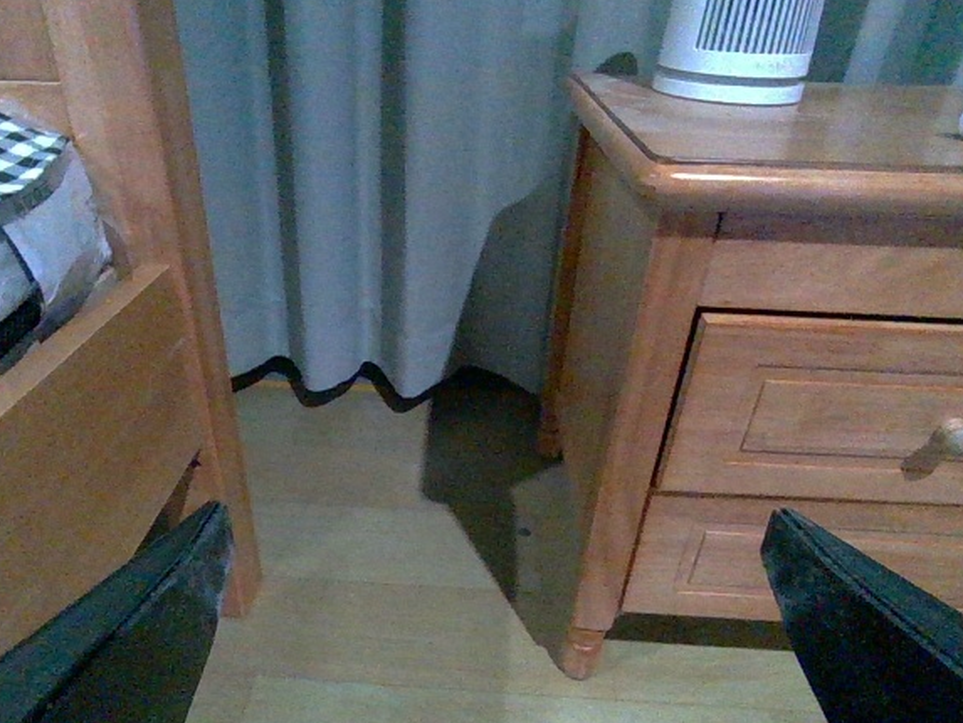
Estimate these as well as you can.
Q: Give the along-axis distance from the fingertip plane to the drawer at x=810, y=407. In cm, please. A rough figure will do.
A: 31
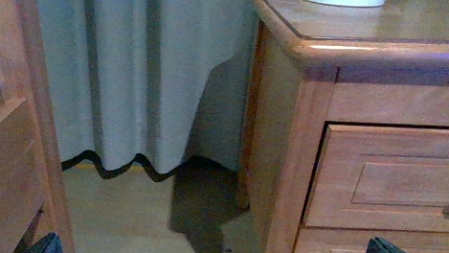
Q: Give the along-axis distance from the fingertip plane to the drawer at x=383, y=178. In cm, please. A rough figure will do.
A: 31
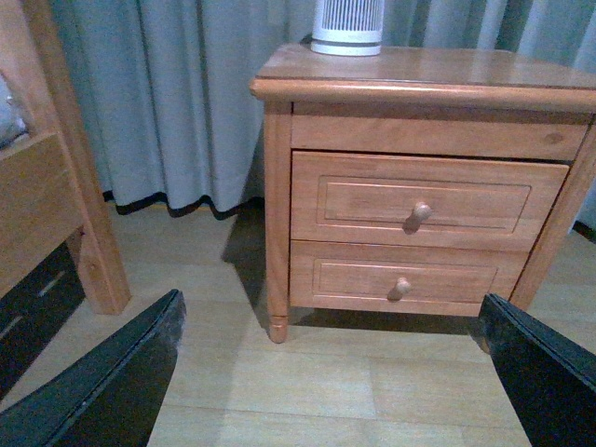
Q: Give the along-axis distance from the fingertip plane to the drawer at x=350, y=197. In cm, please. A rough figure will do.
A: 39
